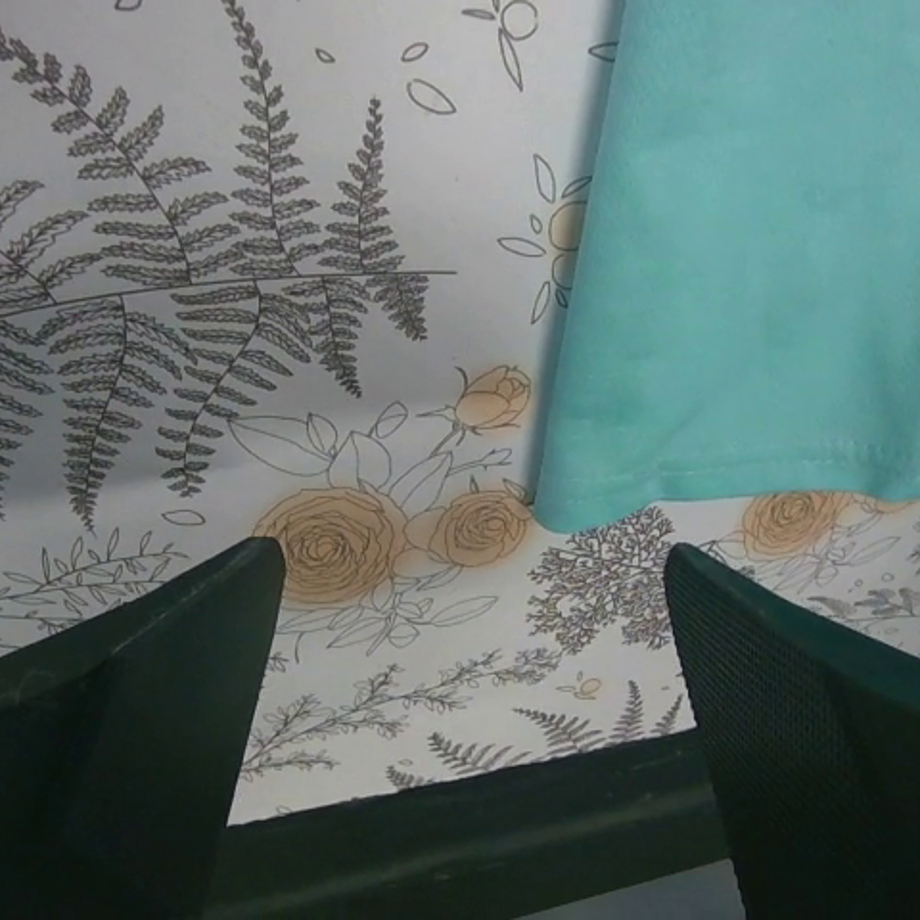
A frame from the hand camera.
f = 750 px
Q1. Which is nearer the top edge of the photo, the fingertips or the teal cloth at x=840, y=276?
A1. the teal cloth at x=840, y=276

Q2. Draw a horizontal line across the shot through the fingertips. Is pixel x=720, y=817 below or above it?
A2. below

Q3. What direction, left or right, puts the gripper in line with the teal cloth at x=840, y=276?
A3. right

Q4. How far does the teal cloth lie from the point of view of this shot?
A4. 18.1 centimetres

